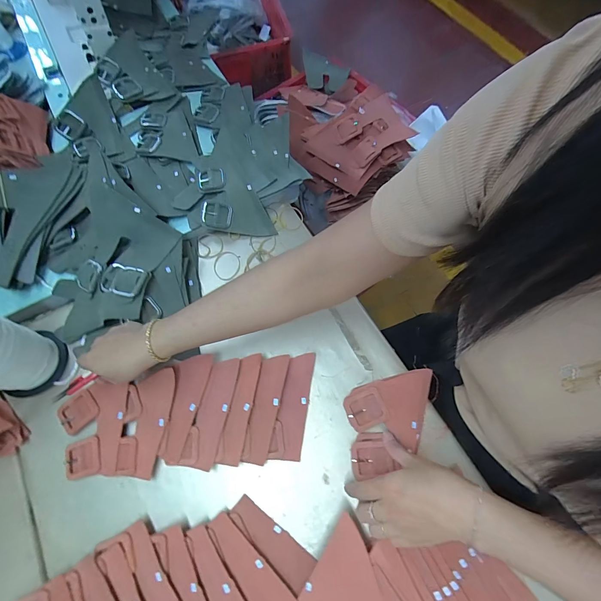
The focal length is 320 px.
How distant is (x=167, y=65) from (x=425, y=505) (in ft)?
2.797

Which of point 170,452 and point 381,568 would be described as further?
point 170,452

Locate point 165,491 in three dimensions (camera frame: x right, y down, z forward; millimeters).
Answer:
(-178, 251, 425)

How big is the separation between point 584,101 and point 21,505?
688 millimetres

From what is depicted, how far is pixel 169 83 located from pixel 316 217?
0.395 metres

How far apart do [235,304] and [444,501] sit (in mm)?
285

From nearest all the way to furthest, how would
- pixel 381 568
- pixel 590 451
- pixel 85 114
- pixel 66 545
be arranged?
pixel 590 451
pixel 381 568
pixel 66 545
pixel 85 114

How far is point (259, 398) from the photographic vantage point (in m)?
0.441

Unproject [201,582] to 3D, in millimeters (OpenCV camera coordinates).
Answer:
(-113, 321, 368)

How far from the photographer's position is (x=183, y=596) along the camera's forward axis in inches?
14.38

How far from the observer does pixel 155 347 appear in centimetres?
36.5

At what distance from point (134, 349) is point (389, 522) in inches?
13.42

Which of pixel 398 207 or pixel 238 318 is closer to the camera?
pixel 398 207

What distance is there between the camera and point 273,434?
435 mm

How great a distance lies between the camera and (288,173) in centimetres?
55.7

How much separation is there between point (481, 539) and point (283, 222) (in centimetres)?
47.8

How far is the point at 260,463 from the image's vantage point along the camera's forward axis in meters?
0.423

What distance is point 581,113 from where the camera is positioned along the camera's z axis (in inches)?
6.72

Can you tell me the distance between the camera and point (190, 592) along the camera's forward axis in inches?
14.37

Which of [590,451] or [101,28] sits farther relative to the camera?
[101,28]

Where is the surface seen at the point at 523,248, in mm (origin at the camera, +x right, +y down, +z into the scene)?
(144, -34, 209)

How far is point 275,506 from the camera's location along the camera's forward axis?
414mm

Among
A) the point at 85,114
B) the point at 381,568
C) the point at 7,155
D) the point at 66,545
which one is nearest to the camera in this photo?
the point at 381,568
